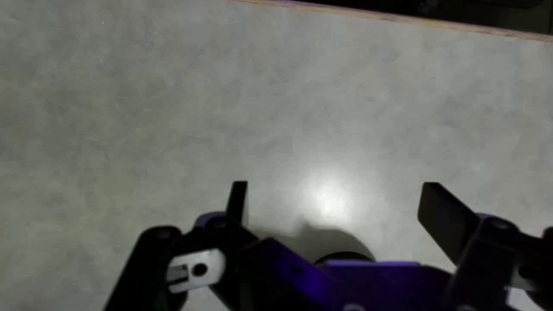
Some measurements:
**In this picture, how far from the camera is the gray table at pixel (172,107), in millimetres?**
507

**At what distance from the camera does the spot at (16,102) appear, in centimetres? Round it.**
50

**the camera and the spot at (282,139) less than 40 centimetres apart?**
no

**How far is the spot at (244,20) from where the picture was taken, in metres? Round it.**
0.48

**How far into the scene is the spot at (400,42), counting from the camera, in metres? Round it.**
0.50

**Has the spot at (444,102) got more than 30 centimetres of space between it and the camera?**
yes

